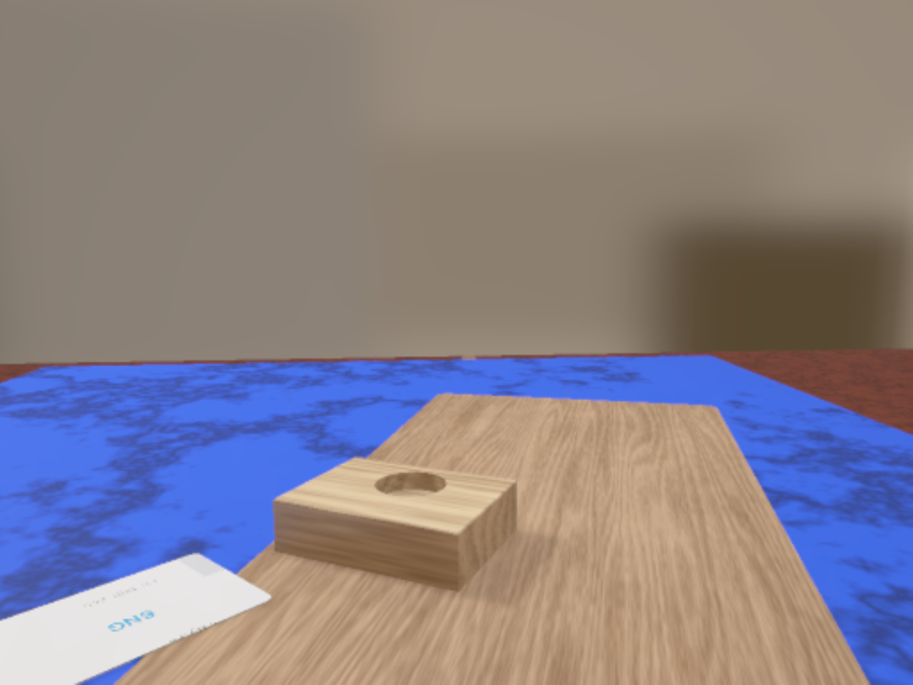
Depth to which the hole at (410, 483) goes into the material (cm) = 0.8
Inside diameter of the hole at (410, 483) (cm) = 3.0
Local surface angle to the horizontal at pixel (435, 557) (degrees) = 90
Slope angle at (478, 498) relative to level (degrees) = 1
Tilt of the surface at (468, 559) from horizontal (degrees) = 90
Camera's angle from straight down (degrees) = 81
